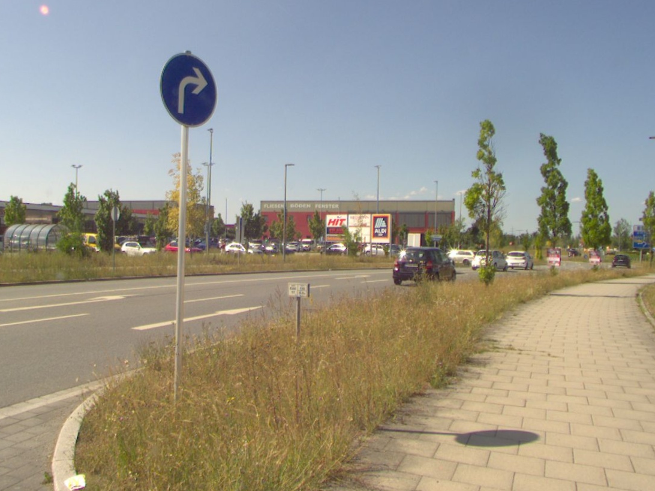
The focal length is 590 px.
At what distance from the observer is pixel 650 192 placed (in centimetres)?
5839

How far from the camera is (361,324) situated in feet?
30.9

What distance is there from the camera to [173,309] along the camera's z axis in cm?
1273

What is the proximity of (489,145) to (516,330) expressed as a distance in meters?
10.9

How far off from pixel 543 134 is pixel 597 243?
39.2ft

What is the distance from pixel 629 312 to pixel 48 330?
13.5 metres

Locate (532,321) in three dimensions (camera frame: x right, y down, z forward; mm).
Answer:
(4181, 1504, 13004)

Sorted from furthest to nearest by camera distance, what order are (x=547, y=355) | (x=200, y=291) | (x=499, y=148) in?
(x=499, y=148) > (x=200, y=291) > (x=547, y=355)

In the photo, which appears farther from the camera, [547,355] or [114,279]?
[114,279]

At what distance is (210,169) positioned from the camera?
4819cm

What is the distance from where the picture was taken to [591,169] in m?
41.1

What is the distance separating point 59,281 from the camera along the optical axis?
63.3 ft

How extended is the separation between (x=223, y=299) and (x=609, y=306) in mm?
10334

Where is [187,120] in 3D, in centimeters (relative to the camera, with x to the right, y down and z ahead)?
(-118, -101, 482)

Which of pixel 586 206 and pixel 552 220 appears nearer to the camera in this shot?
pixel 552 220

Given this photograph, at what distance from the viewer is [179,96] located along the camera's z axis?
475 centimetres

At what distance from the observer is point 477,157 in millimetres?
20936

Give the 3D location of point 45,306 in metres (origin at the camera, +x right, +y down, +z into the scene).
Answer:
(-6.11, 1.28, 12.05)

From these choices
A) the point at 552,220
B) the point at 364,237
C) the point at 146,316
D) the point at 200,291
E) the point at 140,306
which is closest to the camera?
the point at 146,316

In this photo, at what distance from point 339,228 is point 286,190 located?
20287 mm

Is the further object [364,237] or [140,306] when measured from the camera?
[364,237]

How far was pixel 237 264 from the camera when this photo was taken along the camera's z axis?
34360 millimetres

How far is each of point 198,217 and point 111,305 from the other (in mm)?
25186
